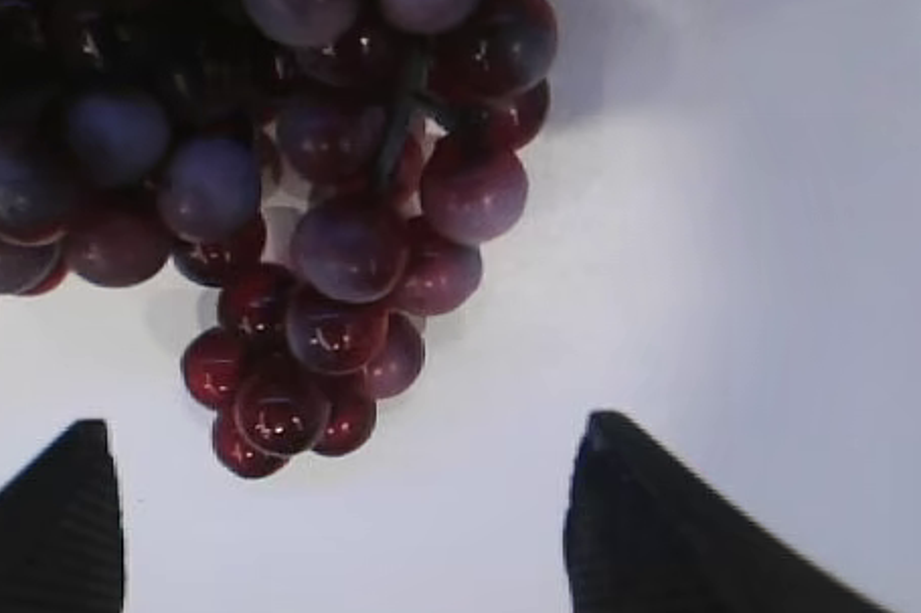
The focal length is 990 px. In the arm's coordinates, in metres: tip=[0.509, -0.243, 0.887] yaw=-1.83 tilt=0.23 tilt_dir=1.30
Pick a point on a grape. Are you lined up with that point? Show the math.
Grape: pixel (245, 92)
Spot straight below the gripper: (397, 271)
Offset right in the picture ≈ -0.029 m
Offset up in the picture ≈ 0.026 m
Picture right, in the arm's axes = (cos(yaw), sin(yaw)) = (cos(-1.83), sin(-1.83)) = (-0.256, -0.967)
Picture up, in the arm's axes = (-sin(yaw), cos(yaw)) = (0.967, -0.256)
Move = offset right * picture right + offset up * picture up = -0.029 * (-0.256, -0.967) + 0.026 * (0.967, -0.256) = (0.033, 0.021) m
Target = tip + move = (0.509, -0.243) + (0.033, 0.021) = (0.542, -0.222) m
Distance to move = sqrt(0.033^2 + 0.021^2) = 0.039 m
Lined up (within 0.02 m)? 0.039 >= 0.02, so no
